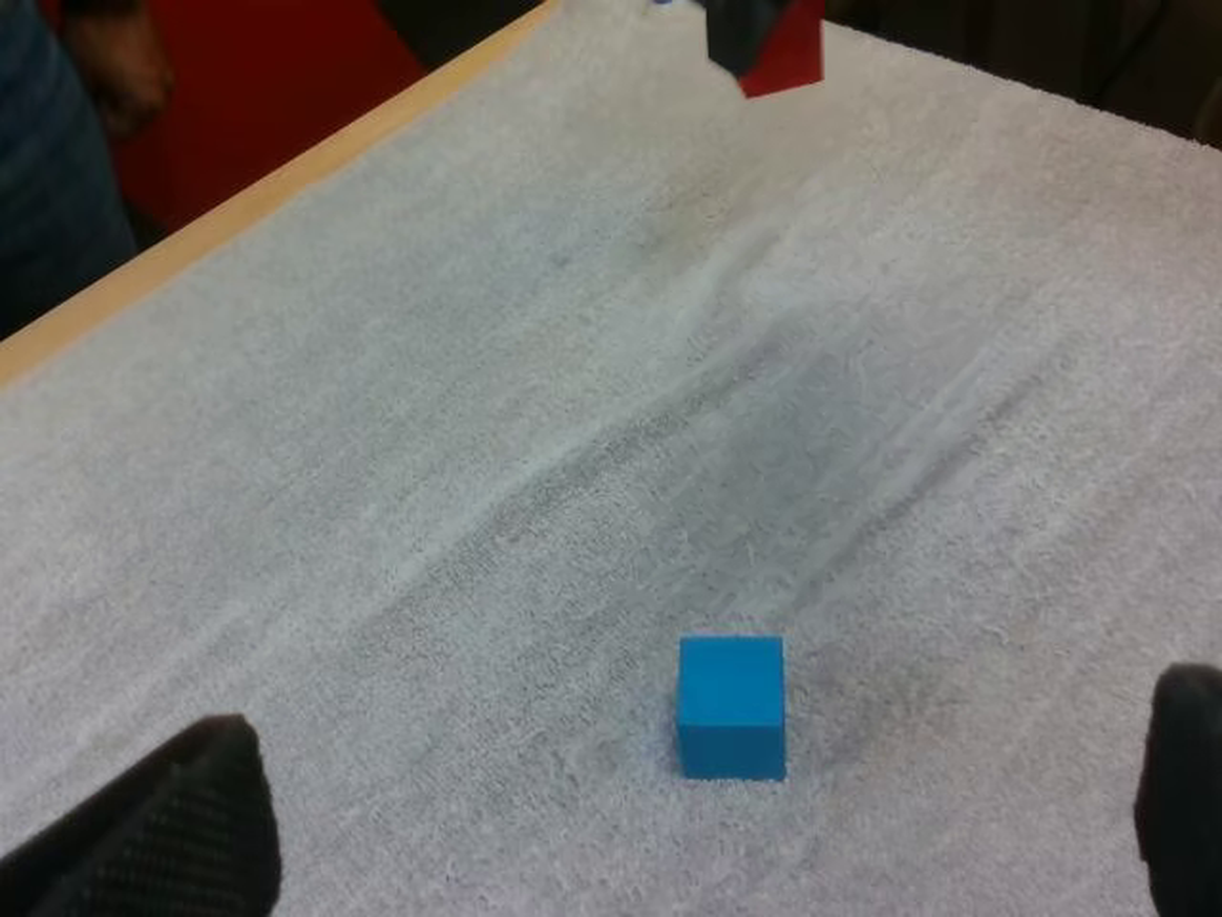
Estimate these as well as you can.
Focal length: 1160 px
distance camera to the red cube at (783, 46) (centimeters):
52.0
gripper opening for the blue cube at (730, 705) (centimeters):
4.0
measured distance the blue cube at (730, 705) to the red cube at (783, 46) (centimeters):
29.3
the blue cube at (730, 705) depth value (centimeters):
42.5
